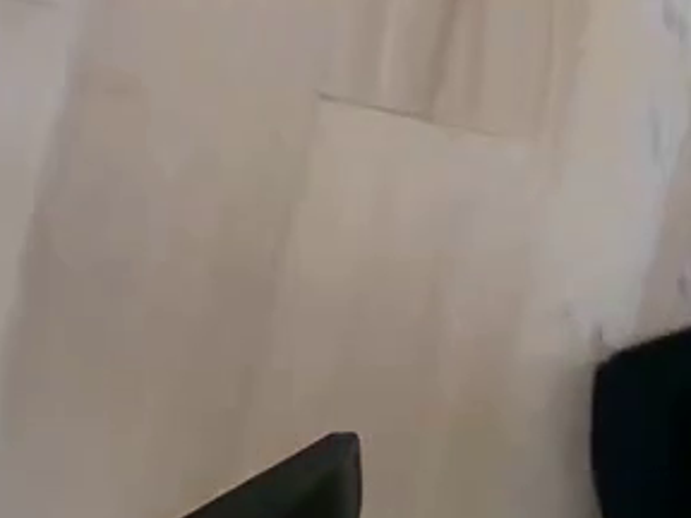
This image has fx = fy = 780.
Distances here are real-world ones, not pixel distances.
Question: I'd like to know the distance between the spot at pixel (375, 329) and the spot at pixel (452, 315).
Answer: 15 millimetres

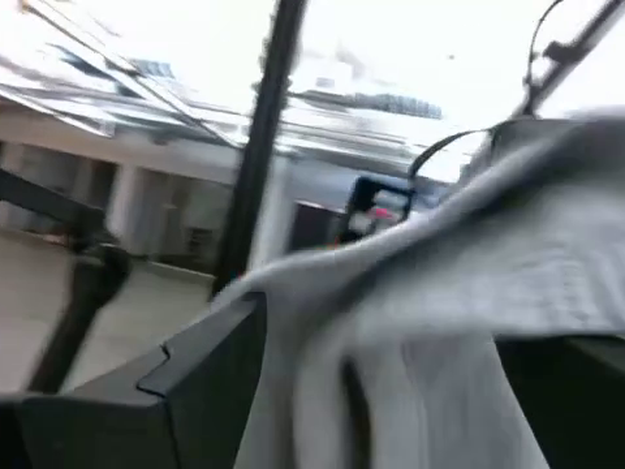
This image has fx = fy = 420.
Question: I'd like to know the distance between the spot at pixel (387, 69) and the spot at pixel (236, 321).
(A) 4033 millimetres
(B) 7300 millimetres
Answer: (A) 4033 millimetres

